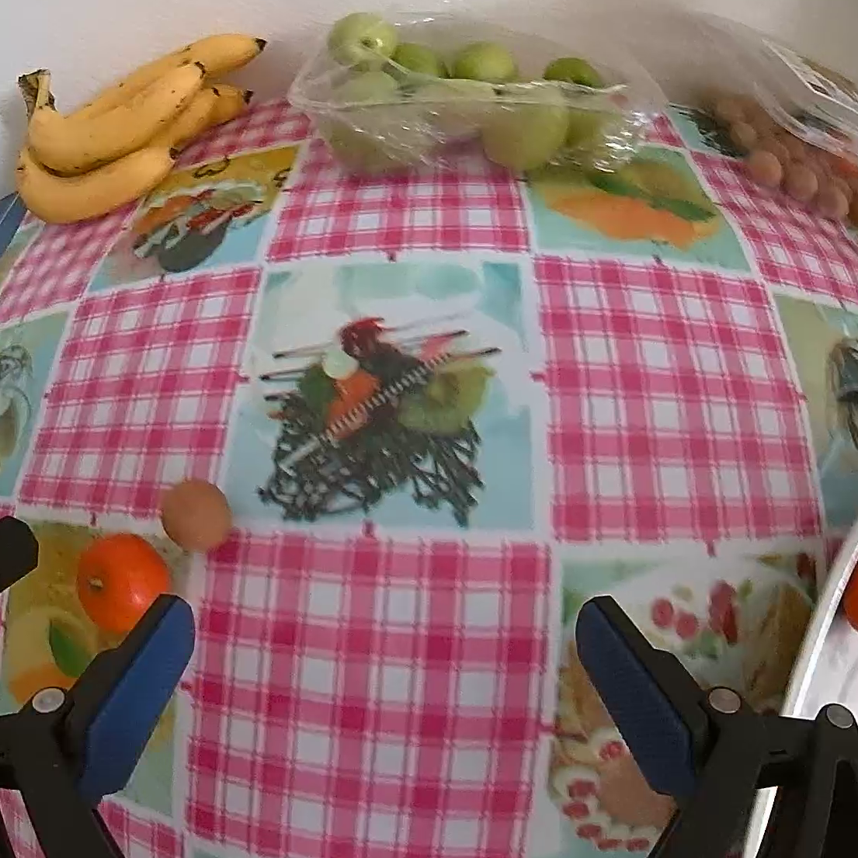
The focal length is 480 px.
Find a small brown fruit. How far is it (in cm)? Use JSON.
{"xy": [195, 513], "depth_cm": 15.3}
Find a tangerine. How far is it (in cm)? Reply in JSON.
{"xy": [122, 580], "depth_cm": 14.1}
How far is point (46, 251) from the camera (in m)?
0.270
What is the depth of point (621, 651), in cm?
8.3
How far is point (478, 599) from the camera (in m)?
0.148
